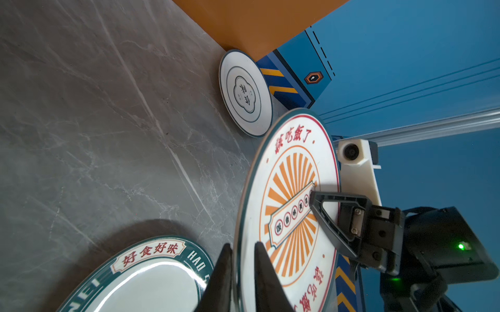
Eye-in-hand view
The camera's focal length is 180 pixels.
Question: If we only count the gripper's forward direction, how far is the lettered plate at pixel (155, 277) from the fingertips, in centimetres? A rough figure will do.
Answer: 6 cm

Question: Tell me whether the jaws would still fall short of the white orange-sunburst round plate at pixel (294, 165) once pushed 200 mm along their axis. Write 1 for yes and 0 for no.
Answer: 0

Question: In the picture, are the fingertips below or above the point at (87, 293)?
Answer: above

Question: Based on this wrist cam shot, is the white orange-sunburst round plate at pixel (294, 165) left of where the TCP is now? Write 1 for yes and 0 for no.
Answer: 0

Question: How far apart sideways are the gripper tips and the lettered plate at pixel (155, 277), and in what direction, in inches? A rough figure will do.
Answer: 4 in left

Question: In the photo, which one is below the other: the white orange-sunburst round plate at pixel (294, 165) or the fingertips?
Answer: the fingertips

